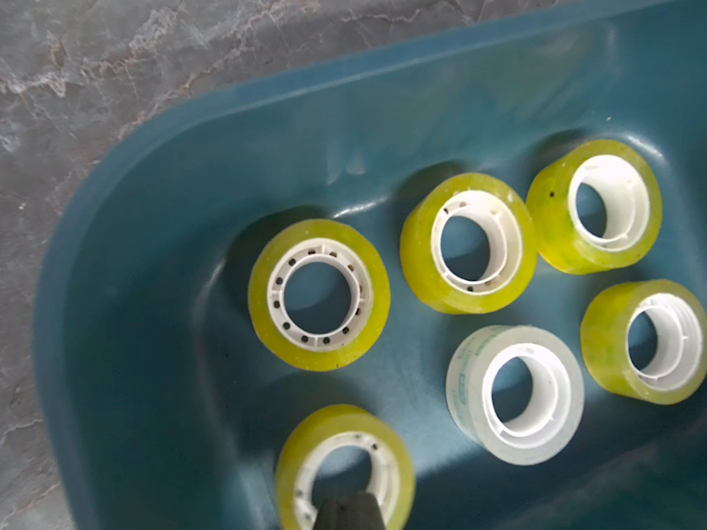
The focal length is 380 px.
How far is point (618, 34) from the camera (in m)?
0.105
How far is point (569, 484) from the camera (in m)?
0.155
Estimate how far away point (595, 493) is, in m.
0.155
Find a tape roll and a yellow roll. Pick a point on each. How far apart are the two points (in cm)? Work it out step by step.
Tape roll: pixel (526, 439), depth ≈ 13.9 cm
Yellow roll: pixel (604, 165), depth ≈ 15.1 cm
Gap in the image plane ≈ 10.6 cm
Depth gap = 15.1 − 13.9 = 1.2 cm
Straight-line distance = √(gap in the image plane² + depth gap²) = √(10.6² + 1.2²) = 10.7 cm
